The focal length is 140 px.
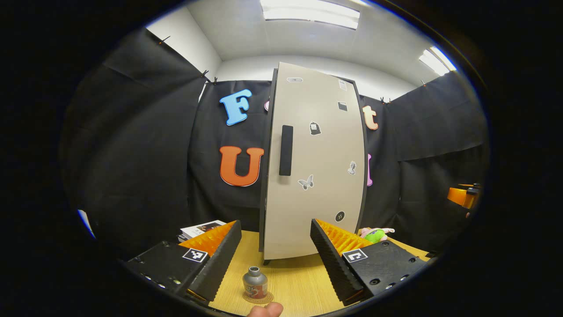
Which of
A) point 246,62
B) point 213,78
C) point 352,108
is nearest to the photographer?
point 352,108

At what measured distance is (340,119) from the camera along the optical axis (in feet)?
1.322

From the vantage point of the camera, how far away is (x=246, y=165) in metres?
0.869

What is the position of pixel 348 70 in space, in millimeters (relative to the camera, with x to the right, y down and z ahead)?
(778, -1175, 1164)

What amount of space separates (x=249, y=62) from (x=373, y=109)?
157.0 centimetres

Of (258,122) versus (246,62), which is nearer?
(258,122)

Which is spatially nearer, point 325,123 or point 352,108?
point 325,123

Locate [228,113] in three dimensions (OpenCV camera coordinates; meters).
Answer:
(-0.395, -0.400, 0.966)

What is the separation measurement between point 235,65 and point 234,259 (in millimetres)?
2130

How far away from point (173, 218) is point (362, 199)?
1.030 m

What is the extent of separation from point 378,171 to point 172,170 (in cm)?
150.4

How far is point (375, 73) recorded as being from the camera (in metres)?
1.113

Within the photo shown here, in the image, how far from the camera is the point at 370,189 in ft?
3.148

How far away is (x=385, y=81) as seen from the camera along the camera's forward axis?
1.094 metres

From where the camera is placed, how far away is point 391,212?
856 mm

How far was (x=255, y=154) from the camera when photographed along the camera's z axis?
0.890 m

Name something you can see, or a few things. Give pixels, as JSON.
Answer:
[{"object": "wooden bench", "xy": [299, 281]}, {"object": "cabinet door", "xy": [314, 162]}, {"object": "coaster", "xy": [268, 297]}]

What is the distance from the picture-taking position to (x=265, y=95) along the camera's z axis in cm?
103.5
